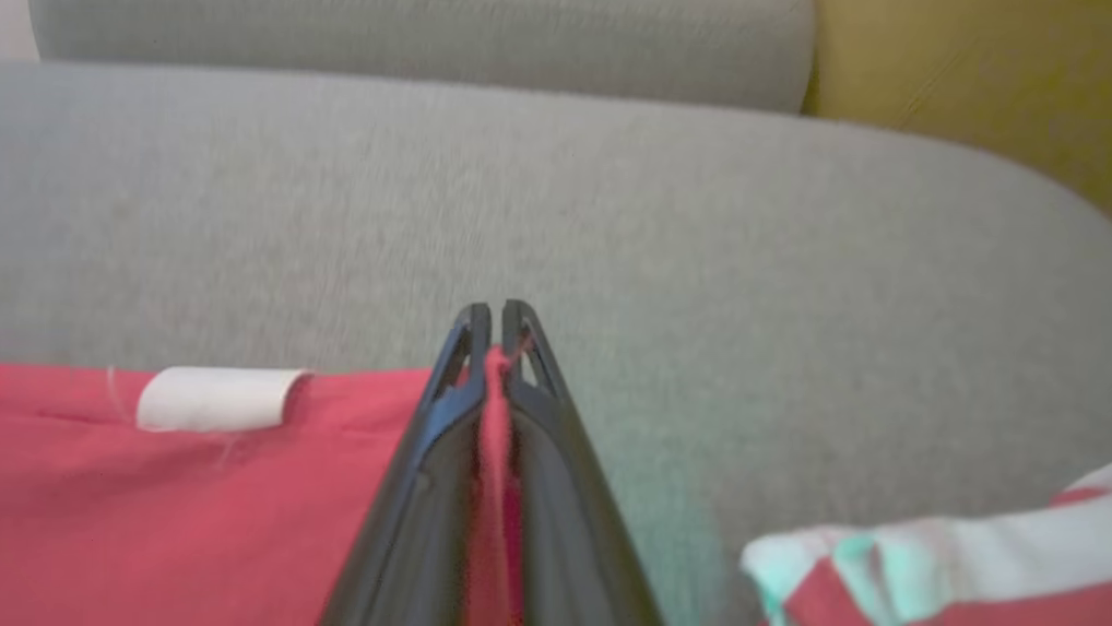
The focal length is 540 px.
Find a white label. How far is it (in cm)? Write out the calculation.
Pixel: (219, 397)
Edge pixels: (139, 397), (285, 401)
Apparent size = sqrt((285 - 139)**2 + (401 - 397)**2) = 146 px
Actual size ~ 3.8 cm
Distance from the camera = focal length * actual size / apparent size = 540 * 3.8 / 146 = 14.1 cm
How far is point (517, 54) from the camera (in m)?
0.334
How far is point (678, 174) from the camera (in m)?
0.213
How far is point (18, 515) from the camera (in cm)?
11.8
